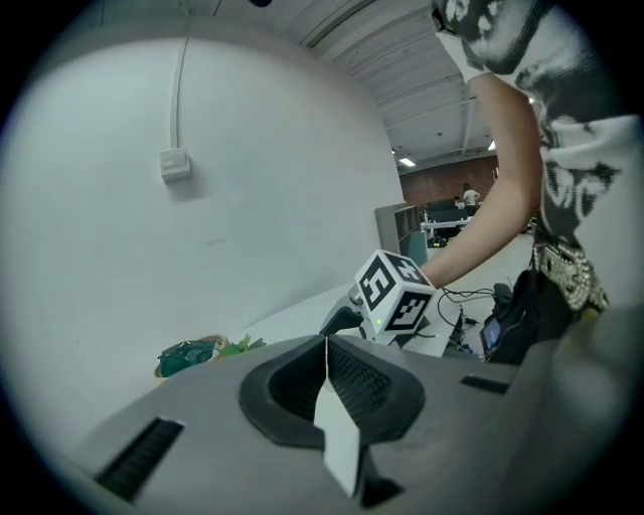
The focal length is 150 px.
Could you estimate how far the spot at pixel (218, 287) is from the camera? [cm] 43.4
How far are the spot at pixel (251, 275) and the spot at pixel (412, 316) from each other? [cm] 50.3
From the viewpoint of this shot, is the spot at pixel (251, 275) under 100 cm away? yep
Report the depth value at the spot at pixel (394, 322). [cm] 15.7
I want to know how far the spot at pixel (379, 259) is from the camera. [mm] 181
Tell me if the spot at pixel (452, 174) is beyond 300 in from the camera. nope
